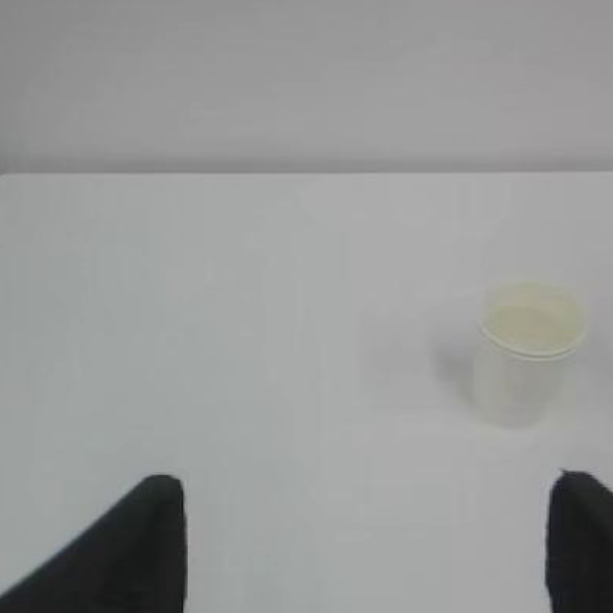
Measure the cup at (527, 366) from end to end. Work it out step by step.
Physical size ≈ 9.7 cm
Edge pixels: (521, 425), (537, 283)
Apparent size = √((537 − 521)² + (425 − 283)²) = 143 px
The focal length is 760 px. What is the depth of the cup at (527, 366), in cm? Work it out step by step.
Distance = focal length × physical size / apparent size = 760 × 9.7 / 143 = 51.6 cm
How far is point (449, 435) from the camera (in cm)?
52.0
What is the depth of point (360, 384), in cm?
55.2
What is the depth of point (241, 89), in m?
0.697
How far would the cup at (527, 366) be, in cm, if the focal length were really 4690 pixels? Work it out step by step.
Distance = focal length × physical size / apparent size = 4690 × 9.7 / 143 = 318.1 cm
